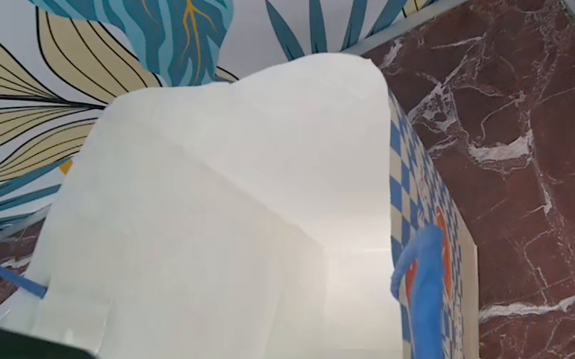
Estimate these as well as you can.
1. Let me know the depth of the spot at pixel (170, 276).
12.3in
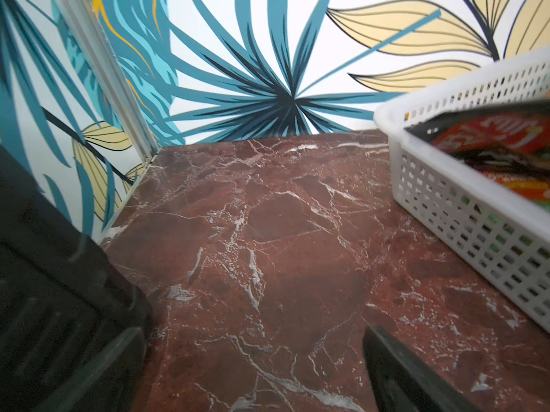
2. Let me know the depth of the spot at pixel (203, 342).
8.2in
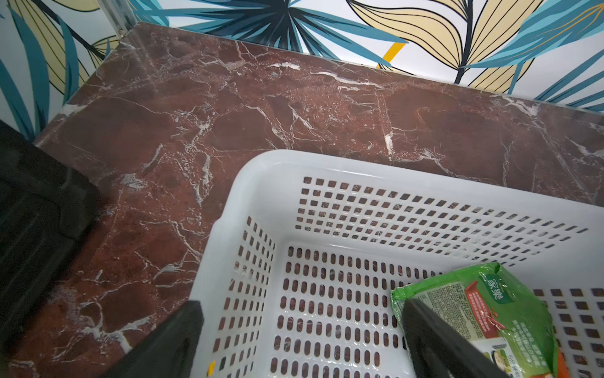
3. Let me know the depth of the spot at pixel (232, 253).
5.4in
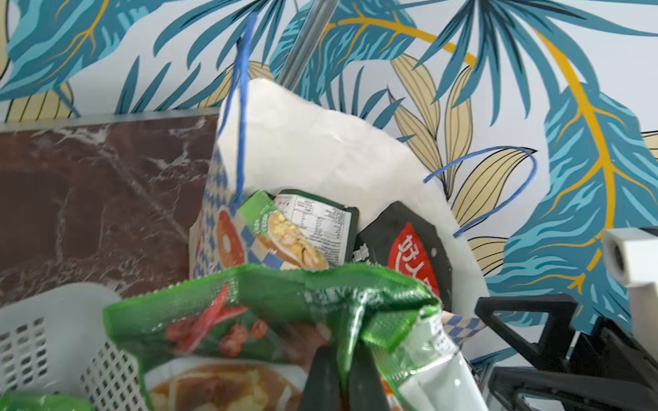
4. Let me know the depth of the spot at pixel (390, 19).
24.8in
